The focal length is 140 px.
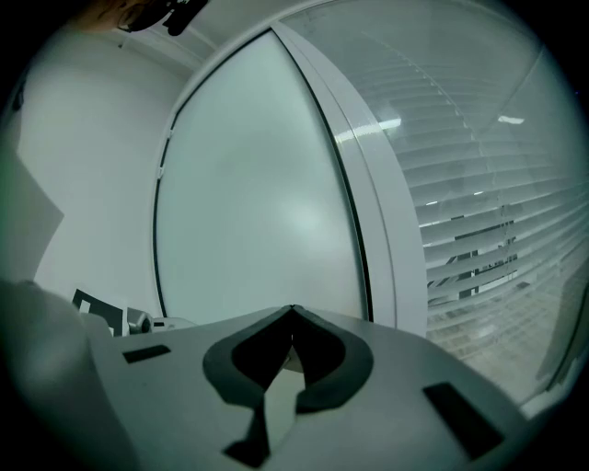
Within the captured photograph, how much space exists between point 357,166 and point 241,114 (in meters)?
0.318

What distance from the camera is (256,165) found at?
22.5 cm

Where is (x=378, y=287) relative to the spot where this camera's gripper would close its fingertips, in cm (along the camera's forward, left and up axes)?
(1.3, -9.0, 0.3)

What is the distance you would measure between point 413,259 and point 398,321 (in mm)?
64

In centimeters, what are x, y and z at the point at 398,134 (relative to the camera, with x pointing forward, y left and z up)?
(12.6, -13.1, 12.8)

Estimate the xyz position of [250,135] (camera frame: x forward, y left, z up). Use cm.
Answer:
(23.7, 8.9, 20.4)

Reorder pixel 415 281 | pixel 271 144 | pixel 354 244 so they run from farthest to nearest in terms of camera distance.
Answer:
pixel 271 144 → pixel 354 244 → pixel 415 281

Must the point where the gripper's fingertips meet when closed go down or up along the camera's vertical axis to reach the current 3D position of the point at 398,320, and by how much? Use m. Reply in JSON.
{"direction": "down", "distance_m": 0.031}

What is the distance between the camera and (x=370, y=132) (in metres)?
0.123

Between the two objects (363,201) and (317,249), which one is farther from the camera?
(317,249)

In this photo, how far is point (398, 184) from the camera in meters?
0.112

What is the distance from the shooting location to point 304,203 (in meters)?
0.193

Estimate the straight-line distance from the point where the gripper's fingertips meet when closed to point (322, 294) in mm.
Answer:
88

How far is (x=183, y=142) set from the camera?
0.840ft

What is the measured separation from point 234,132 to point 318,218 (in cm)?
26.6

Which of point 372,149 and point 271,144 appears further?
point 271,144

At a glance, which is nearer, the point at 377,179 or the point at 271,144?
the point at 377,179

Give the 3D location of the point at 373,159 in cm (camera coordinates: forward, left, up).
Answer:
(12.3, -8.3, 8.1)

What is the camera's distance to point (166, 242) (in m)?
0.193

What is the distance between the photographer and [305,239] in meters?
0.190

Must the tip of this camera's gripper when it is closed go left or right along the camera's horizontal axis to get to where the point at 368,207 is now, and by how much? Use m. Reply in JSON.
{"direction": "right", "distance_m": 0.080}

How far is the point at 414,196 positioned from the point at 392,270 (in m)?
0.089

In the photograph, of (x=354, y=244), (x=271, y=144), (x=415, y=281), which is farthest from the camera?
(x=271, y=144)

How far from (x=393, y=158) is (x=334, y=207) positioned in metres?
0.089

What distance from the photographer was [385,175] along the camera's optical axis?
118mm

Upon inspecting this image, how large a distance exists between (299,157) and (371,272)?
0.186 meters

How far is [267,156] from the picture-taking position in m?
0.221
